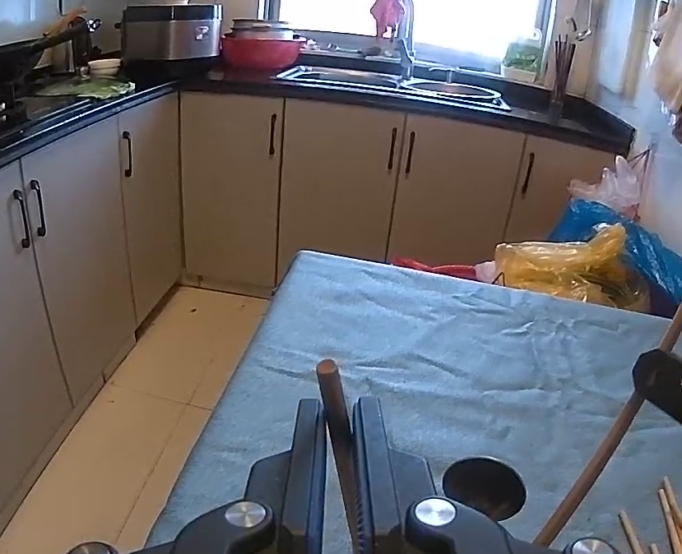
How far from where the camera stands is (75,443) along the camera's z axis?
1.15m

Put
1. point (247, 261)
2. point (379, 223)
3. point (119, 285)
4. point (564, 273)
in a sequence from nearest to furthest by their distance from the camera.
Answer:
point (564, 273)
point (119, 285)
point (379, 223)
point (247, 261)

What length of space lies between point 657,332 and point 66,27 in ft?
4.67

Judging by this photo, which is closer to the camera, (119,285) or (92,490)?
(92,490)

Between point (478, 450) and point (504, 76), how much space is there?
180.7 centimetres

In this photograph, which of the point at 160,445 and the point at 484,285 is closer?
the point at 484,285

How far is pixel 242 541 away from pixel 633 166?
154.1 centimetres

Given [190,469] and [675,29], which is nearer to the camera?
[190,469]

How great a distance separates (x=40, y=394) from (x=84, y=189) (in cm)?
50.3

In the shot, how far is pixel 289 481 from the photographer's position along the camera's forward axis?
9.0 centimetres

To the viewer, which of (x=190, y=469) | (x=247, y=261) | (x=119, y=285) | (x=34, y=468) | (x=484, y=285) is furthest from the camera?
(x=247, y=261)

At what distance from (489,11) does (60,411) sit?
205.1 cm

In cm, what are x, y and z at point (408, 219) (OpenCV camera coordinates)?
(21.4, -18.2, 159.2)

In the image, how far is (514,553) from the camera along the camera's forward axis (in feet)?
0.23

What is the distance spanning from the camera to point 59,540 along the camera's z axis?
89.6cm

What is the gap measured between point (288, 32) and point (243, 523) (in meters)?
1.87

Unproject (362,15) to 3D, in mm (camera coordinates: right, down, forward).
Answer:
(90, -1098, 1917)

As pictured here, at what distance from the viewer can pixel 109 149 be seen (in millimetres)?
1173

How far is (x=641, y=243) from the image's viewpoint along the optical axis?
0.93m

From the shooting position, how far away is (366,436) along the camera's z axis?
0.10 metres

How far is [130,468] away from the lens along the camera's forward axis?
111.6cm

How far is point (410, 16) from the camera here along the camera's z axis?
1.67 meters

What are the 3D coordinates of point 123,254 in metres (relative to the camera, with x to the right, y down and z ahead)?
(-0.624, -0.066, 1.361)
